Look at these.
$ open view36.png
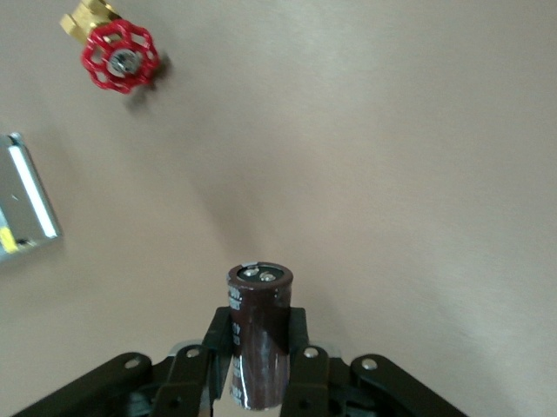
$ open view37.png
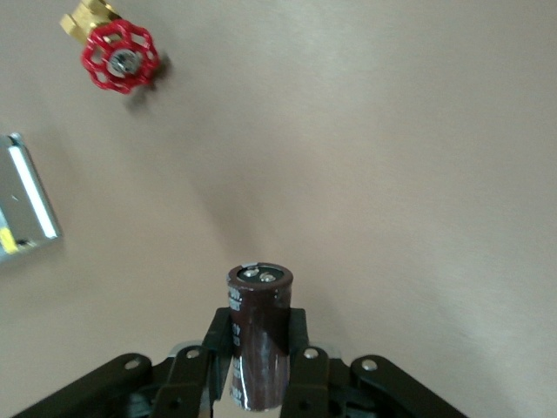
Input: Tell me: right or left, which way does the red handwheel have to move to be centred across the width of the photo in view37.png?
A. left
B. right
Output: B.
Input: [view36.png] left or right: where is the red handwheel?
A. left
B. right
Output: A.
